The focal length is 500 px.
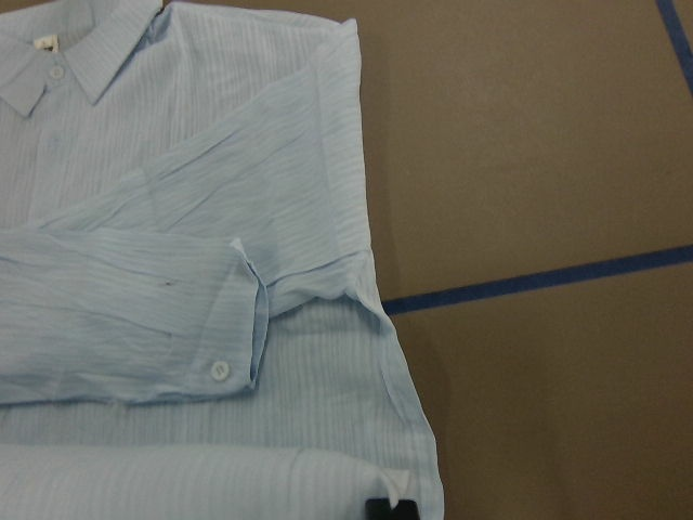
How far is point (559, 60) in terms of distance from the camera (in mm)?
346

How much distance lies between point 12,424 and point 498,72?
0.420m

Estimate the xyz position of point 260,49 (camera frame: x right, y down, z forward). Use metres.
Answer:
(-0.069, -0.165, 0.395)

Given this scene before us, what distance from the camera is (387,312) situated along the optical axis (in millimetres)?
322

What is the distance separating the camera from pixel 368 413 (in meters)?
0.305

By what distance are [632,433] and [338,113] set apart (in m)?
0.269

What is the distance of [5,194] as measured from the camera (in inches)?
15.92

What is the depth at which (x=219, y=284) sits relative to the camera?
345 millimetres

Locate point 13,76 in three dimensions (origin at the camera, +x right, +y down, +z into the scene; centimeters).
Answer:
(-29.4, -16.1, 43.9)

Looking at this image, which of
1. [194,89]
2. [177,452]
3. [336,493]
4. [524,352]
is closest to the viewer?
[336,493]

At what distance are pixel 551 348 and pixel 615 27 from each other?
8.93 inches

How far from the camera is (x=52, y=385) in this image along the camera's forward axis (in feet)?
1.145

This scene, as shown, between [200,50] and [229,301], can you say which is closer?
[229,301]

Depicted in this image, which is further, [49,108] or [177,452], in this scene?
[49,108]

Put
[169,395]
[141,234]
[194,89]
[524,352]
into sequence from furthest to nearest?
[194,89] → [141,234] → [169,395] → [524,352]

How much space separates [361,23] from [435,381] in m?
0.273

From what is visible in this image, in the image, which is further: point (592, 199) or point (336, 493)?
point (592, 199)

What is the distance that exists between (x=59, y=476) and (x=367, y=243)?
0.208 meters

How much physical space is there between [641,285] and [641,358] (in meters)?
0.043

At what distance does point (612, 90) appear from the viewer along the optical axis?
33.2 cm

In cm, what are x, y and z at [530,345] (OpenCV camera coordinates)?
(10.9, 5.2, 30.0)

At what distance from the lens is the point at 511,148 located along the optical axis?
33.5 cm

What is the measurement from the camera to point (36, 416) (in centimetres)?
34.6
